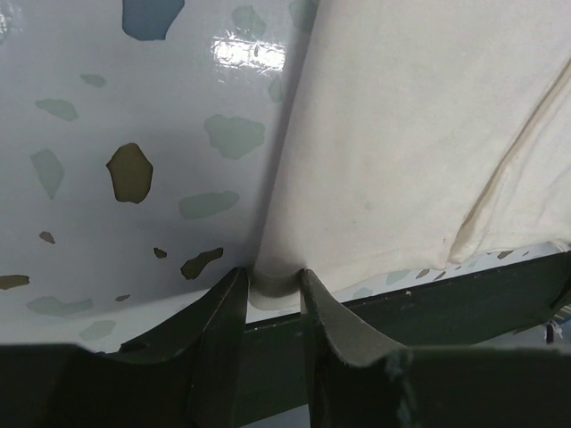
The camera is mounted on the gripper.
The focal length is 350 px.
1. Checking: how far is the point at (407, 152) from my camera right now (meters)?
0.138
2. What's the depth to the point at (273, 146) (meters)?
0.116
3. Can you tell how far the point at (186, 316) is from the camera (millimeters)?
90
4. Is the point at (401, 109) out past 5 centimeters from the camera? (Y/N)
Y
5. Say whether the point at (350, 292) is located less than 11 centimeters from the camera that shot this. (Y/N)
N
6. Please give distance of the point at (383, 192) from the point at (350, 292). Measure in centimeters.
7.3
